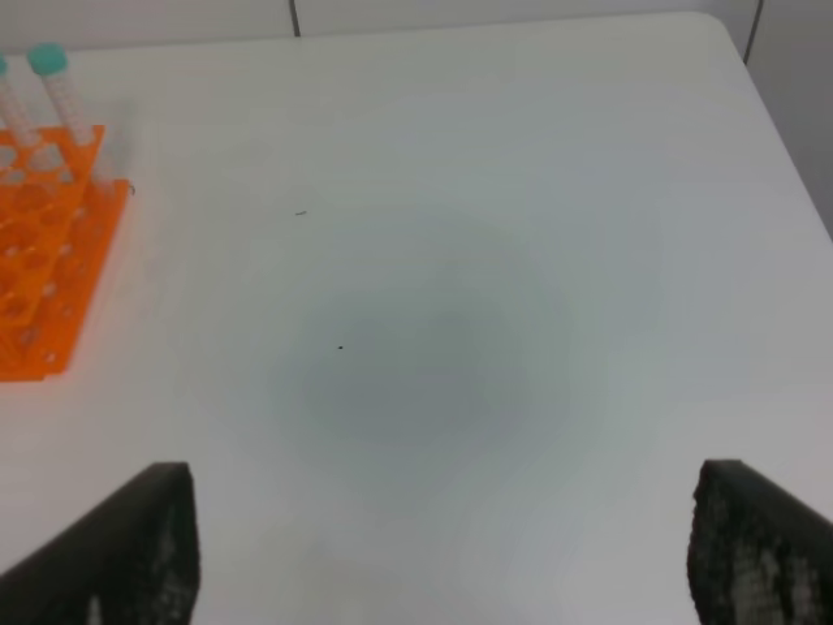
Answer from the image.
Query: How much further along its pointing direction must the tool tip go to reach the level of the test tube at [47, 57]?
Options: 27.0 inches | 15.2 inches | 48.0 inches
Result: 15.2 inches
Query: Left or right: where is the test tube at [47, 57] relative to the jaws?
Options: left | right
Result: left
